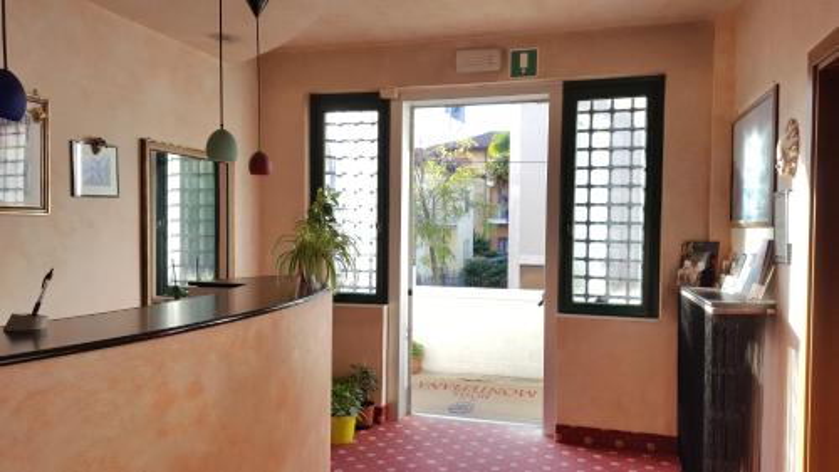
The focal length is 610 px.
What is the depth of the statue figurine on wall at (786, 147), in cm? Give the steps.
Endpoints: (790, 118), (788, 177)
True span ≈ 26.1 cm
Apparent span = √((790 - 788)² + (177 - 118)²) = 59 px
Distance from the camera = focal length · true span / apparent span = 610 · 26.1 / 59 = 269.8 cm
